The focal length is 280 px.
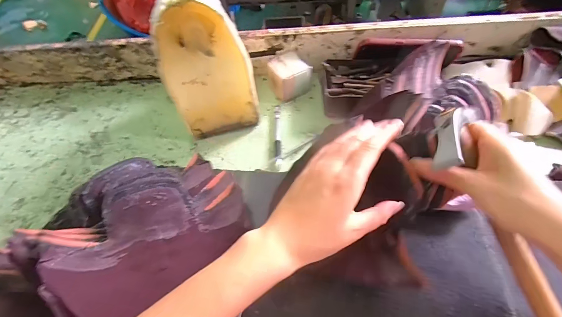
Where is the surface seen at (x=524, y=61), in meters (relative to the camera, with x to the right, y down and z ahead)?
(0.375, -0.149, 0.428)

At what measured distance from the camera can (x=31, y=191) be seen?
0.418m

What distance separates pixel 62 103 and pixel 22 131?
78 mm

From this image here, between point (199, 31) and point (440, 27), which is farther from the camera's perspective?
point (440, 27)

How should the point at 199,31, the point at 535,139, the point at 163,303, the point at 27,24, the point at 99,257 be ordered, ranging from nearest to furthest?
the point at 163,303
the point at 99,257
the point at 199,31
the point at 535,139
the point at 27,24

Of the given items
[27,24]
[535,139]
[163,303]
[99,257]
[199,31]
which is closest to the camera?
[163,303]

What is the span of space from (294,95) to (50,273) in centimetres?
38.6

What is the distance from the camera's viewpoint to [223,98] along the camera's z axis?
413 millimetres

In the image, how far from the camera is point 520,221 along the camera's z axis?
8.19 inches

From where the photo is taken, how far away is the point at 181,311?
20.8cm

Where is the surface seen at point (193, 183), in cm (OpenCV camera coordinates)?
(-11.4, 3.3, 36.5)

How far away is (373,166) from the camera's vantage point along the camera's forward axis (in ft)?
0.808

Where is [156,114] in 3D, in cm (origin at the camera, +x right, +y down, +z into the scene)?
(-21.8, -7.7, 48.6)

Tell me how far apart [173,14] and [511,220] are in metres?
0.363

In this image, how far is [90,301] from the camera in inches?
10.31

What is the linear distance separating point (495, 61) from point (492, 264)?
329 millimetres

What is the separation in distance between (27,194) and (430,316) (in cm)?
55.7

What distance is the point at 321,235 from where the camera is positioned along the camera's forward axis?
0.230m

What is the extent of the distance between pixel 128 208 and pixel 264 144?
212mm

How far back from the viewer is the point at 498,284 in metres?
0.302

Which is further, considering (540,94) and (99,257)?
(540,94)

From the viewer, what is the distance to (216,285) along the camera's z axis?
212 mm

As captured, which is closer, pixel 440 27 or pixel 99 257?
pixel 99 257
